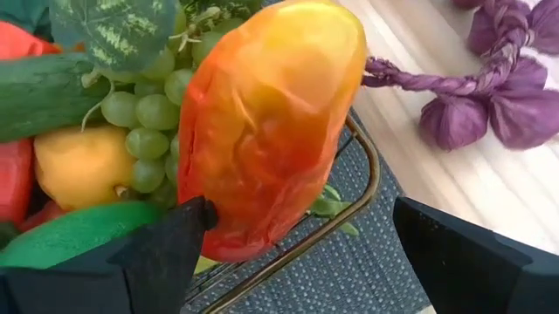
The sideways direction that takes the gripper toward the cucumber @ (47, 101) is left.
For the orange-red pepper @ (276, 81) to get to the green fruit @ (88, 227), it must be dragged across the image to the left.
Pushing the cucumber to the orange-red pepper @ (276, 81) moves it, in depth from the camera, closer
